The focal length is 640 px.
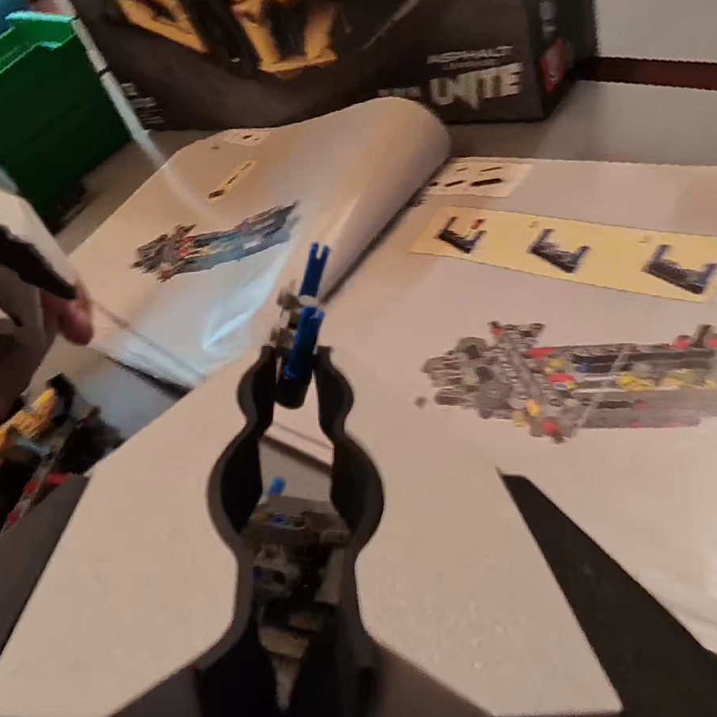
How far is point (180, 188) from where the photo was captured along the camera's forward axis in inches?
19.08

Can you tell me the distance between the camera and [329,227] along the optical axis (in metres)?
0.329

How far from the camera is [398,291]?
307 millimetres

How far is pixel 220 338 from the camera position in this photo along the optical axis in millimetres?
318

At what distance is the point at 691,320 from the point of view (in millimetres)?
243

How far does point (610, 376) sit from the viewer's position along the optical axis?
23.7cm

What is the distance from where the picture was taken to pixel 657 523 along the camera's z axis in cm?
19.6
